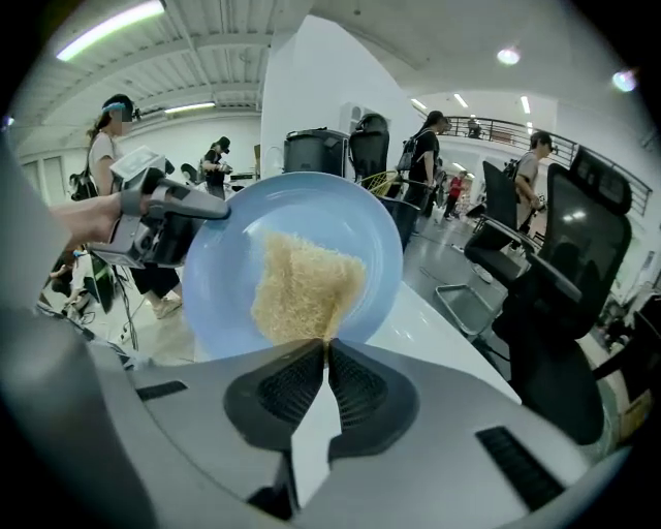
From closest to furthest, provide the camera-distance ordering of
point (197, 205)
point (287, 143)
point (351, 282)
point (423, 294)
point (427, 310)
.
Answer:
point (351, 282)
point (197, 205)
point (427, 310)
point (423, 294)
point (287, 143)

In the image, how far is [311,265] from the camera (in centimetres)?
10.5

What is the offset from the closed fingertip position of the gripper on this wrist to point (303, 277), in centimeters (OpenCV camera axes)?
(-1.1, -4.3, 0.1)

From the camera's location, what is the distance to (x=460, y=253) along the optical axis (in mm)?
1815

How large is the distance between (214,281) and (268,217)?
0.367 feet

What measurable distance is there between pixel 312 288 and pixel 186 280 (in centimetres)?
17.4

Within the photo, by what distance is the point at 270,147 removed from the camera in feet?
4.593

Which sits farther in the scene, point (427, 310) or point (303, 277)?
point (427, 310)

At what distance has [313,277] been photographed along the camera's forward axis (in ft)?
0.348

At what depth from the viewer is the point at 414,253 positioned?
166.1 cm

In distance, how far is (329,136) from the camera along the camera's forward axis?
1.170 metres

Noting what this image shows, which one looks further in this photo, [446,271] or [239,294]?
[446,271]

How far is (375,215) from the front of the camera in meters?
0.165

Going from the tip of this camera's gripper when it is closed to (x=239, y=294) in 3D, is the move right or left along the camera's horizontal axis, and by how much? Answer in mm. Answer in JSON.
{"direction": "left", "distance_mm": 101}

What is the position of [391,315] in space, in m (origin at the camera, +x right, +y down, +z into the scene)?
(0.118, 0.098, 0.271)

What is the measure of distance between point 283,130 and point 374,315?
6.583 ft

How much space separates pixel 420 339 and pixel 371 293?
165 millimetres

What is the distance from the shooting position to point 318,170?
51.73 inches

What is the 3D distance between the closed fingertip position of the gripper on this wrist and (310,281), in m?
0.041

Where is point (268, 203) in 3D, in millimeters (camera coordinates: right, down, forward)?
(-87, -86, 207)

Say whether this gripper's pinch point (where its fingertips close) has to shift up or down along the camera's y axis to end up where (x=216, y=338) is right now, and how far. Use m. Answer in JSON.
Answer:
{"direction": "down", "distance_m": 0.033}

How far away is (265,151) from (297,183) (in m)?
1.755

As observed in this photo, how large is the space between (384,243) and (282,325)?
0.414ft

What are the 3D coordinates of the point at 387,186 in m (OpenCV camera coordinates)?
(0.312, -0.404, 0.748)

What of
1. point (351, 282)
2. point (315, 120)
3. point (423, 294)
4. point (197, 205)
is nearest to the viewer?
point (351, 282)

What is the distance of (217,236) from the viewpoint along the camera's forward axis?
183mm

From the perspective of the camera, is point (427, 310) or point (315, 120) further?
point (315, 120)
